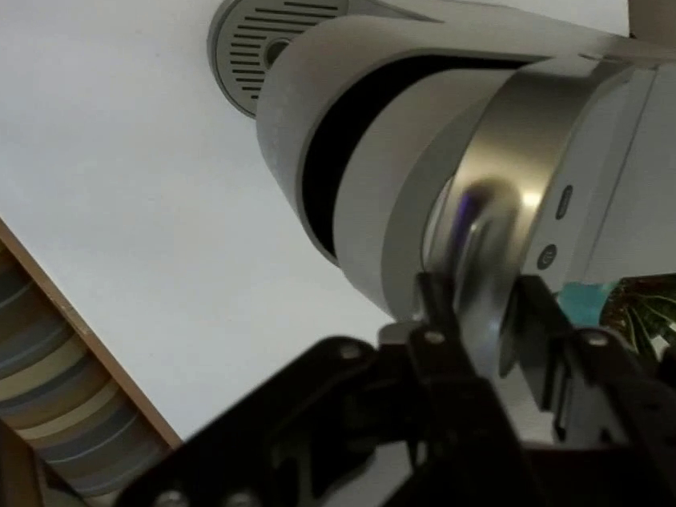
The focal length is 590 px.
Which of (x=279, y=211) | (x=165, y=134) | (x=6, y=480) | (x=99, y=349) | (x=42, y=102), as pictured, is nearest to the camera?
(x=42, y=102)

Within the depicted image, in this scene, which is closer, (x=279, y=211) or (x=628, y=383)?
(x=628, y=383)

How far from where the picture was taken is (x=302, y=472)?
0.337 ft

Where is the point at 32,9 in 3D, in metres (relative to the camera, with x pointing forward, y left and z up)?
(0.434, 0.217, 0.175)

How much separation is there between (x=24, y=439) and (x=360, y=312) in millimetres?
404

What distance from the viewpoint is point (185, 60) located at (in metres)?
0.48

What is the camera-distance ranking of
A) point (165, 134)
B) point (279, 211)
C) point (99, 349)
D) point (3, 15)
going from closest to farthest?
point (3, 15), point (165, 134), point (279, 211), point (99, 349)

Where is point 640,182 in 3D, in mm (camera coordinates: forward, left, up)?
(256, -136, 32)

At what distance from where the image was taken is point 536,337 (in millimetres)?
145

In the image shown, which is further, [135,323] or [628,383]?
[135,323]

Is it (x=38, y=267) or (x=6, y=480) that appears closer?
(x=38, y=267)

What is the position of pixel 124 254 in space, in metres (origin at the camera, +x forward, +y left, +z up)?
(0.545, 0.191, -0.001)

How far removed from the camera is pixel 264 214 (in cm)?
56.7

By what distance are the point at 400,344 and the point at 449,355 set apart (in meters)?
0.01

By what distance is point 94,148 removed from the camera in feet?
1.61

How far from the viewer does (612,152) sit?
0.790ft

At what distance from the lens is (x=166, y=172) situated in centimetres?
51.8

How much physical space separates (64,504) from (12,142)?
473mm

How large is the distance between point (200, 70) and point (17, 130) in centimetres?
14.6

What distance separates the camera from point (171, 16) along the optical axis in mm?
461

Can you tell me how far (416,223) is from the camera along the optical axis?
0.18m

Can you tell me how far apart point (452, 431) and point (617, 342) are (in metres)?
0.06

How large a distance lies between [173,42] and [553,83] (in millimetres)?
377
